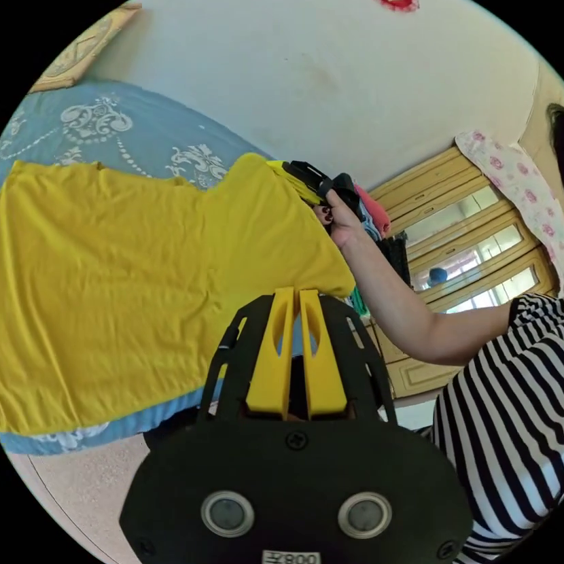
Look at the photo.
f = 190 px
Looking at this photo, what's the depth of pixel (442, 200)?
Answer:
135.3 cm
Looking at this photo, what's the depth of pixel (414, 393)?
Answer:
140.1 cm
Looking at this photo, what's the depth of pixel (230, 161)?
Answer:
75.0 cm
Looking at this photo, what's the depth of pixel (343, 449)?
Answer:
4.0 cm
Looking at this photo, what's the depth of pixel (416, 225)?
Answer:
158.9 cm
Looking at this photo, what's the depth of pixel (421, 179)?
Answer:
146.4 cm
